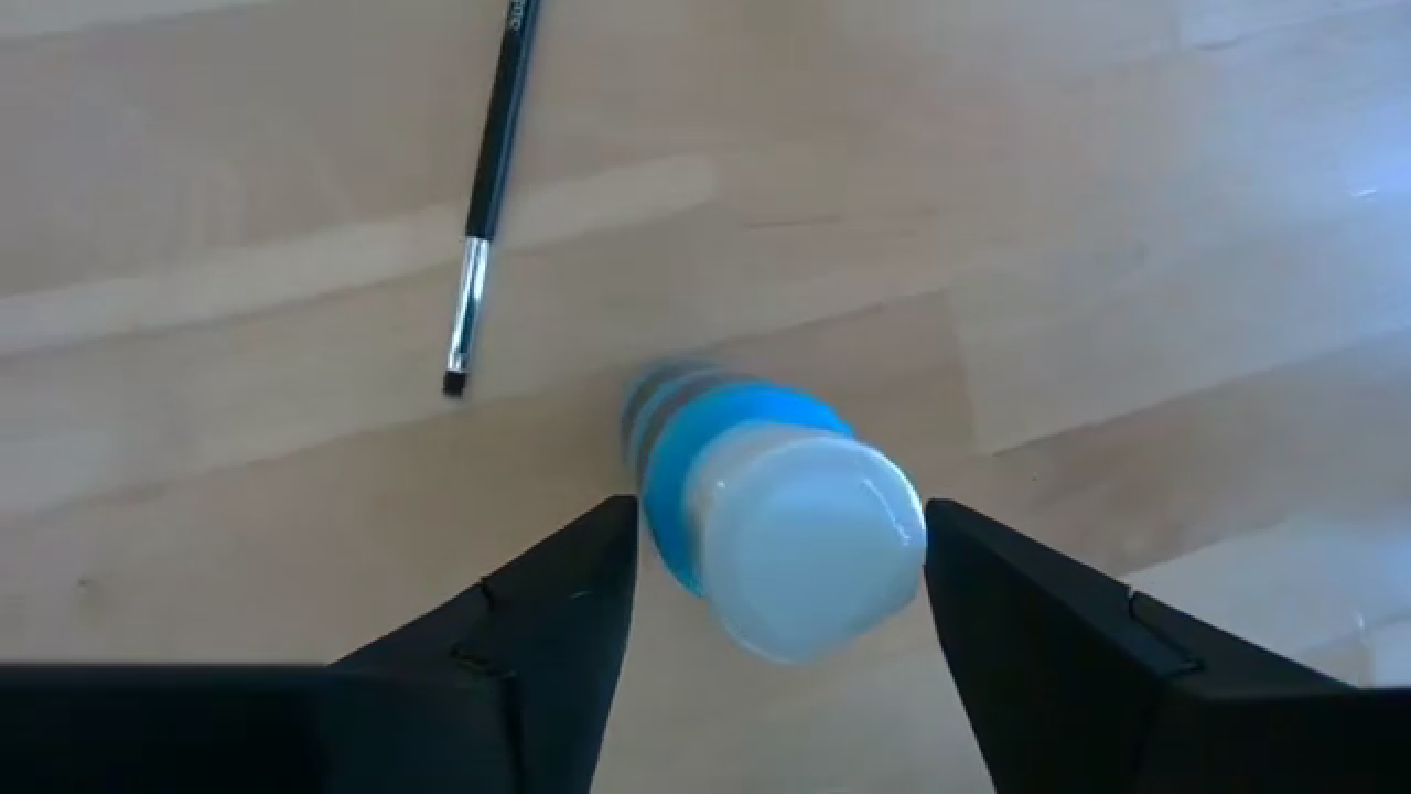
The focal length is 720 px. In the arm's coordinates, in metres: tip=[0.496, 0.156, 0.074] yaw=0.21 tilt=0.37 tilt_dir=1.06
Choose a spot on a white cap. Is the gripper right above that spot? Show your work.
White cap: at (816, 541)
Where the gripper would land: (777, 528)
Gap right in the image ≈ -0.006 m (measured in the arm's xy plane; from this camera angle, the point appears right of the landing spot)
Gap up in the image ≈ 0.006 m
Image right, in the arm's axes = (cos(yaw), sin(yaw)) = (cos(0.21), sin(0.21)) = (0.978, 0.208)
Image up, in the arm's axes = (-sin(yaw), cos(yaw)) = (-0.208, 0.978)
Move = gap right × image right + gap up × image up = -0.006 × (0.978, 0.208) + 0.006 × (-0.208, 0.978) = (-0.007, 0.005) m
Target = tip + move = (0.496, 0.156) + (-0.007, 0.005) = (0.489, 0.161) m
Distance to move = √((-0.007)² + 0.005²) = 0.009 m
Lined up (within 0.02 m)? 0.009 < 0.02, so yes
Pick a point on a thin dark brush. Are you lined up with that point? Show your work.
Thin dark brush: at (490, 199)
Where the gripper would land: (777, 528)
Gap right in the image ≈ -0.045 m
Gap up in the image ≈ 0.061 m
Image right, in the arm's axes = (cos(yaw), sin(yaw)) = (cos(0.21), sin(0.21)) = (0.978, 0.208)
Image up, in the arm's axes = (-sin(yaw), cos(yaw)) = (-0.208, 0.978)
Move = gap right × image right + gap up × image up = -0.045 × (0.978, 0.208) + 0.061 × (-0.208, 0.978) = (-0.057, 0.050) m
Target = tip + move = (0.496, 0.156) + (-0.057, 0.050) = (0.439, 0.206) m
Distance to move = √((-0.057)² + 0.050²) = 0.076 m
Lined up (within 0.02 m)? 0.076 ≥ 0.02, so no
